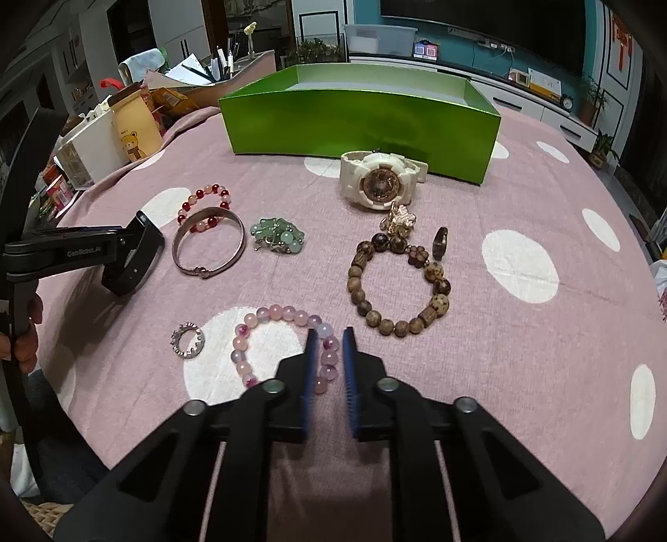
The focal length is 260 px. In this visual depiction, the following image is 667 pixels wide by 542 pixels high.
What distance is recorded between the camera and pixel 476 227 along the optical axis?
6.85 inches

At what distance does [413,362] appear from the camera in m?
0.120

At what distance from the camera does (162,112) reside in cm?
36.6

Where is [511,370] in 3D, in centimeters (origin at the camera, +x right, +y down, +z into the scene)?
(10.1, 5.5, 10.8)

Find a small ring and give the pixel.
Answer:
(176, 339)

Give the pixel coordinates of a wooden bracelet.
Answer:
[362, 309]

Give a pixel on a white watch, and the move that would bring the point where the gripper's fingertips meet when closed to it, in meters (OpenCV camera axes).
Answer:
(377, 179), offset (0.033, -0.101, 0.042)

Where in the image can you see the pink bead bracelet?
[276, 311]

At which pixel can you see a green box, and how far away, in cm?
(358, 120), 19.8 cm

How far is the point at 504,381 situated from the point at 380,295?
0.089 meters

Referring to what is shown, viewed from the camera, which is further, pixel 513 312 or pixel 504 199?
pixel 504 199

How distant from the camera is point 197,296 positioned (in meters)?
0.153

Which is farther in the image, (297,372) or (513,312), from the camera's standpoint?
(513,312)

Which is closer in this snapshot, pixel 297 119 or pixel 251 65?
pixel 297 119

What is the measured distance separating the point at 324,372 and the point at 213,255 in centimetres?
11.6

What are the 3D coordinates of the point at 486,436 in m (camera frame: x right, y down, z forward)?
(0.044, 0.047, 0.051)

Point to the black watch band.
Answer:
(141,250)

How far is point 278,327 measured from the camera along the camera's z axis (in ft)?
0.447

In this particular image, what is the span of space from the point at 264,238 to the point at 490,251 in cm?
16.0

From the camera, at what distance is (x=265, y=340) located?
0.132 metres

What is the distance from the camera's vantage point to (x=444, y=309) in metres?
0.128

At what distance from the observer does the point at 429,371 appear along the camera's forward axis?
4.58 inches

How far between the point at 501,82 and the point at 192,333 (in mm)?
2023
